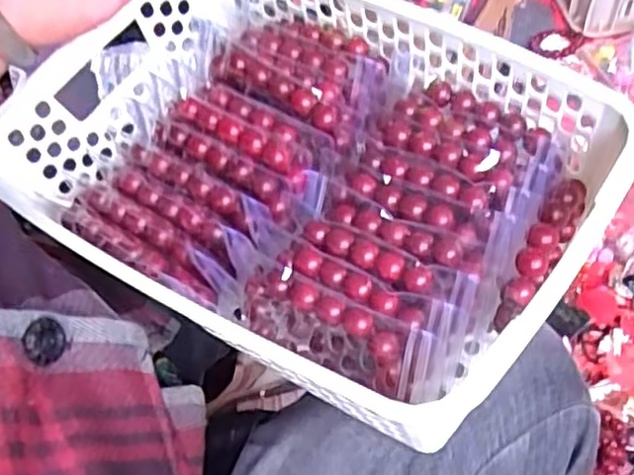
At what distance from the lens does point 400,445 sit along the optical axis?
334 millimetres

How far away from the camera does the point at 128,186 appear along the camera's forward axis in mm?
378

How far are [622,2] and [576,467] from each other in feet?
3.039

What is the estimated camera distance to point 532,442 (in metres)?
0.345

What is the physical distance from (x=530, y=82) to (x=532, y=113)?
0.71 inches

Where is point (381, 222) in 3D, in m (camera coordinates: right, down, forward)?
(0.033, -0.007, 0.335)

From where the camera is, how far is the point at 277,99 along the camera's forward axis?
1.267 ft

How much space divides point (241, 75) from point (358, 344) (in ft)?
0.565

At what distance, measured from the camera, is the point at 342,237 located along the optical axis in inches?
13.22

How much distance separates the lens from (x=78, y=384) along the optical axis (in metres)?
0.256

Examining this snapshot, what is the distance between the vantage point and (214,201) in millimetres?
364

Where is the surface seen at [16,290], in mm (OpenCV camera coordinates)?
(-112, 21, 267)

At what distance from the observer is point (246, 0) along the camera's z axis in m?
0.424

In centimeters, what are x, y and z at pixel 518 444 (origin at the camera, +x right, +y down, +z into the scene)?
(10.5, 10.8, 34.1)

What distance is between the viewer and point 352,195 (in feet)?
1.146
